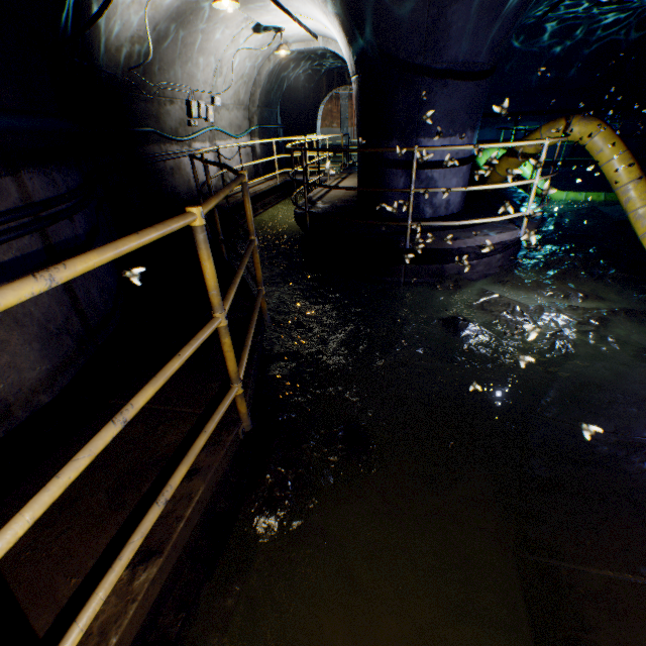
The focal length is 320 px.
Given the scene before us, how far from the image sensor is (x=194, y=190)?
29.2ft

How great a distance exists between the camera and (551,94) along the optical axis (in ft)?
35.6

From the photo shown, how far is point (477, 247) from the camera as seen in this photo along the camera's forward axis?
16.1ft

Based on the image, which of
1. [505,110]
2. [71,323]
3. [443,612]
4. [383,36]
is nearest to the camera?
[505,110]

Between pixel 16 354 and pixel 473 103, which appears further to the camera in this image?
pixel 473 103

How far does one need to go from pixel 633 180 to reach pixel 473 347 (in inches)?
172

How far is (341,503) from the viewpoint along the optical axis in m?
2.51

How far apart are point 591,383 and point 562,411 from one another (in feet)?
2.06

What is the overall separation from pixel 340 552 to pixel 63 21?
19.9 feet

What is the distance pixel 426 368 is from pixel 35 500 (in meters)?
3.59

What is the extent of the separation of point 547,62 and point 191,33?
34.9ft

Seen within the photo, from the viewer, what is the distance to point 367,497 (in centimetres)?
254

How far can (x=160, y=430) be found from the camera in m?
1.94

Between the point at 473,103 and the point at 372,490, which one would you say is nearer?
the point at 372,490

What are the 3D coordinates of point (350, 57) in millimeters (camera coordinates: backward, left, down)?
(-5418, -466, -4461)

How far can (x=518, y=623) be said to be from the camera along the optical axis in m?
1.87

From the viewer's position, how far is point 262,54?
32.7 feet

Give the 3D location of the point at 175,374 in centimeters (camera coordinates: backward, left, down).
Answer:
(-238, 109, 38)

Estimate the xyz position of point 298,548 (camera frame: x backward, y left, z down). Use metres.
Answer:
(-2.25, 0.17, 1.57)

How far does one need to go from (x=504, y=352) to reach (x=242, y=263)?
10.7 ft

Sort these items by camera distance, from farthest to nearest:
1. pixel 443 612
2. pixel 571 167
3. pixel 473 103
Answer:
pixel 571 167 → pixel 473 103 → pixel 443 612

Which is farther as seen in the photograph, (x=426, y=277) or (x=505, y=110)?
(x=426, y=277)

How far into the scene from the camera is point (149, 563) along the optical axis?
134cm
